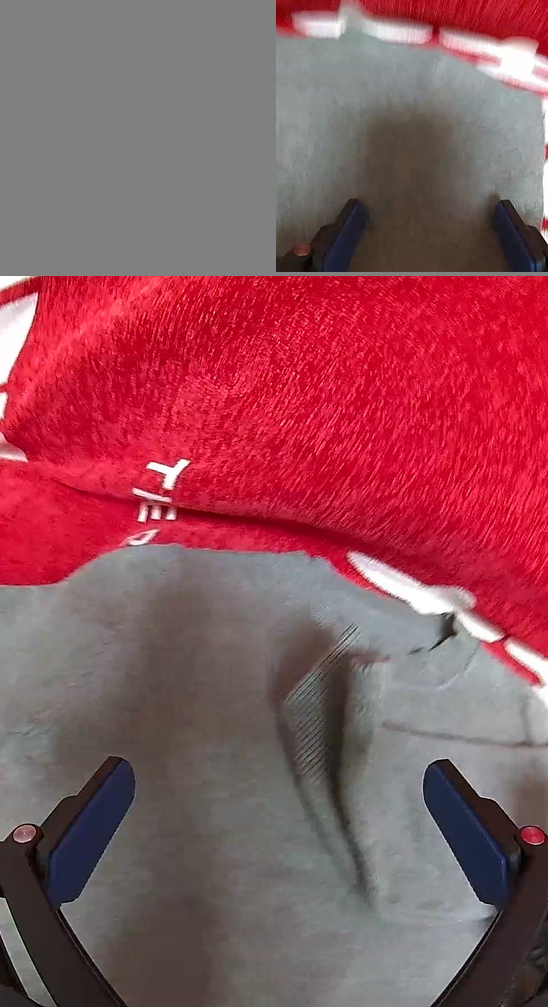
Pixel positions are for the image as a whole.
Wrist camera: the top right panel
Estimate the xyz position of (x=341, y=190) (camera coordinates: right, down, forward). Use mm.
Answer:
(-39, 30, 121)

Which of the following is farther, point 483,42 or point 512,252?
point 483,42

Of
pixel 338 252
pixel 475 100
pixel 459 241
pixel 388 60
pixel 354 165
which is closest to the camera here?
pixel 338 252

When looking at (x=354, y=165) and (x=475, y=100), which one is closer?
(x=354, y=165)

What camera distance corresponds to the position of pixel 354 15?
229mm

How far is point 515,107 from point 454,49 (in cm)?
9.4

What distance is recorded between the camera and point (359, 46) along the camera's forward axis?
8.39 inches

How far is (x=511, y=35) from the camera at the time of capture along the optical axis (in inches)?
8.37

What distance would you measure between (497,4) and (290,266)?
228mm

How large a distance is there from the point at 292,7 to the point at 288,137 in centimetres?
18.6

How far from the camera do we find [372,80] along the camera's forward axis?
0.582ft

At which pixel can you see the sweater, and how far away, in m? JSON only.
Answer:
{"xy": [303, 133], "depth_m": 0.142}

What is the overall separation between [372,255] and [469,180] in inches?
2.66

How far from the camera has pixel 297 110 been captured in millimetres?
153

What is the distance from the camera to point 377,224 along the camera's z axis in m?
0.112

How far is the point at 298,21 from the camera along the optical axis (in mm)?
243

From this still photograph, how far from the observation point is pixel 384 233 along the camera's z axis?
0.109 meters

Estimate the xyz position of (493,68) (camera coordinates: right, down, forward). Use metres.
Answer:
(0.078, -0.066, 0.210)
